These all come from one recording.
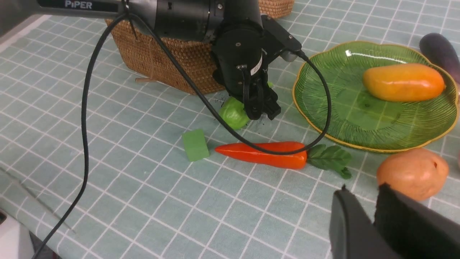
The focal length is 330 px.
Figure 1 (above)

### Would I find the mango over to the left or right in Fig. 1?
Right.

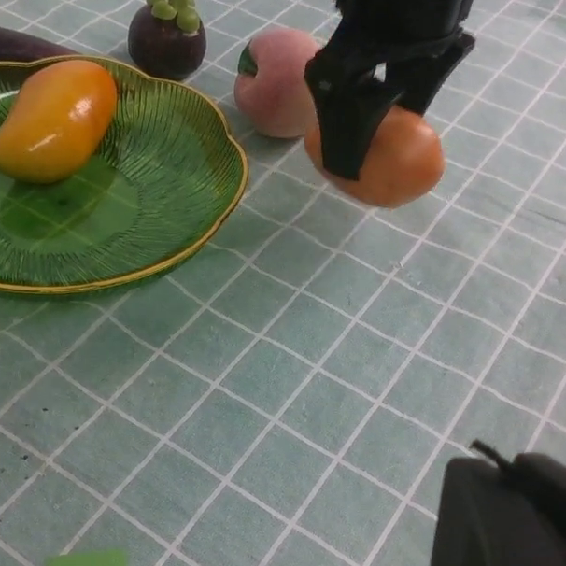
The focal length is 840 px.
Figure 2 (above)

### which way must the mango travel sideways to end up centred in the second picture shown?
Right.

